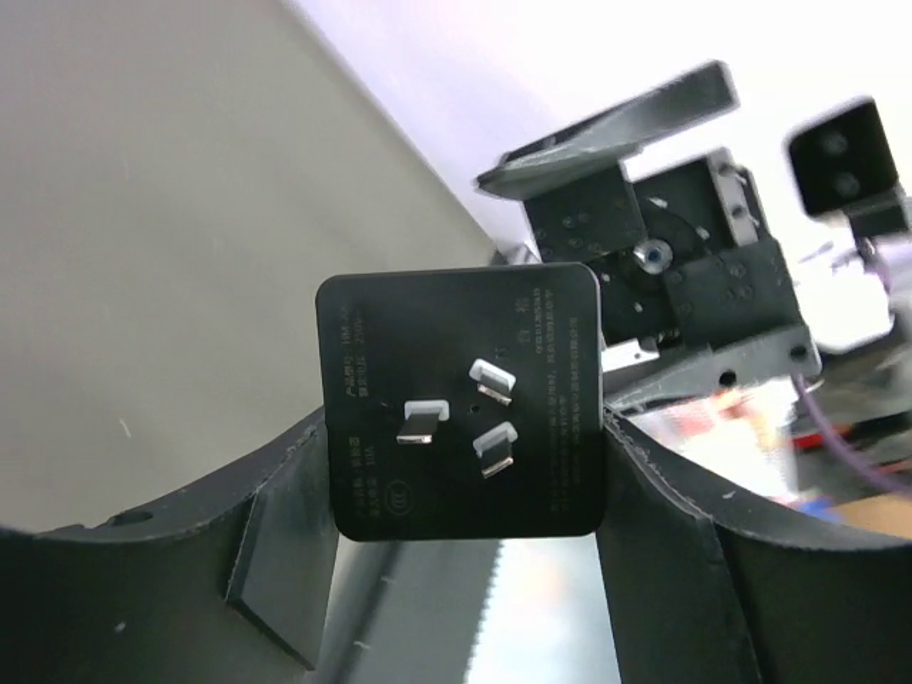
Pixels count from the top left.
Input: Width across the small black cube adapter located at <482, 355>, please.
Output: ~59 millimeters
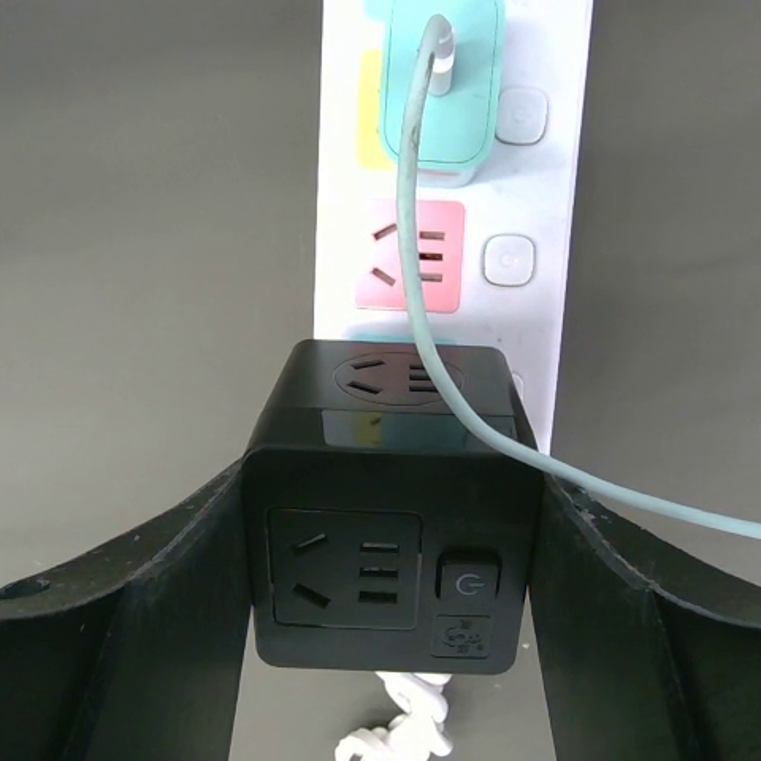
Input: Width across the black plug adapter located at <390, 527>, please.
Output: ~58 millimeters
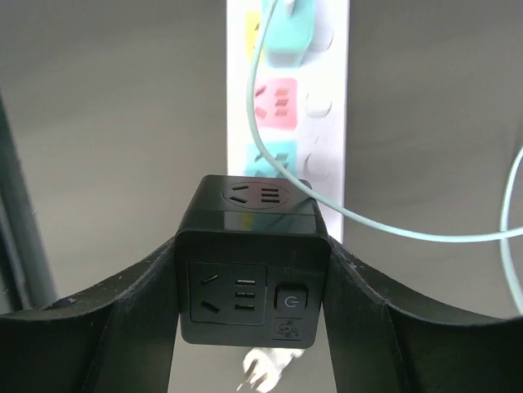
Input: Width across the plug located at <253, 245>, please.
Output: ~58 millimeters
